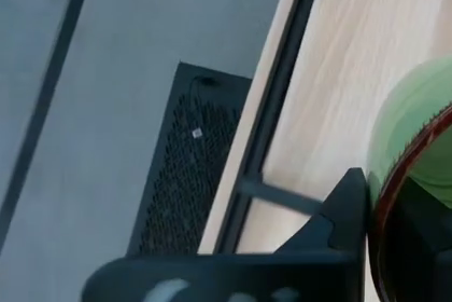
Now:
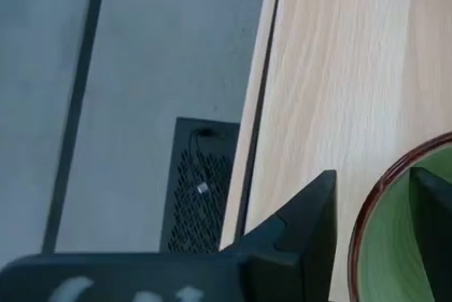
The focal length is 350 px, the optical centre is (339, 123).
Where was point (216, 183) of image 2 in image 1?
[210, 131]
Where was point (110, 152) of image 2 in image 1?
[93, 98]
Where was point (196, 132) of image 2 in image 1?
[197, 78]
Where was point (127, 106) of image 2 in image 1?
[117, 53]
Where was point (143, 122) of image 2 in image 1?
[132, 72]
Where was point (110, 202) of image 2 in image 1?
[87, 148]
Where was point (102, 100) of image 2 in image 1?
[91, 44]
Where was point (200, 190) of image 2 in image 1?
[194, 135]
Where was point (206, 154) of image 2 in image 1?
[204, 102]
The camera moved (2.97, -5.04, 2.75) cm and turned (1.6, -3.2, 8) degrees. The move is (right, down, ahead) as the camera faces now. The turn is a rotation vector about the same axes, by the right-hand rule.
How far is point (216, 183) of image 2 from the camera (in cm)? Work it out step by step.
In image 1: (210, 131)
Lens distortion: small
With the camera's turn undone = (210, 131) rotated by (-1.6, 3.2, -8) degrees = (235, 157)
Disparity in y = 157 - 183 = -26 px
Pixels from centre = 157 - 123 = 34 px
Depth = (focal length * move down - pixels from centre * move ahead) / disparity = (350 * (-5.04) - 34 * 2.75) / (-26) = (-1764 - 93.5) / (-26) = -1857.5 / (-26) = 71.4 cm
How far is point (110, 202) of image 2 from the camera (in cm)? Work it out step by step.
In image 1: (87, 148)
Lens distortion: small
With the camera's turn undone = (87, 148) rotated by (-1.6, 3.2, -8) degrees = (121, 189)
Disparity in y = 189 - 202 = -13 px
Pixels from centre = 189 - 123 = 66 px
Depth = (focal length * move down - pixels from centre * move ahead) / disparity = (350 * (-5.04) - 66 * 2.75) / (-13) = (-1764 - 181.5) / (-13) = -1945.5 / (-13) = 149.7 cm
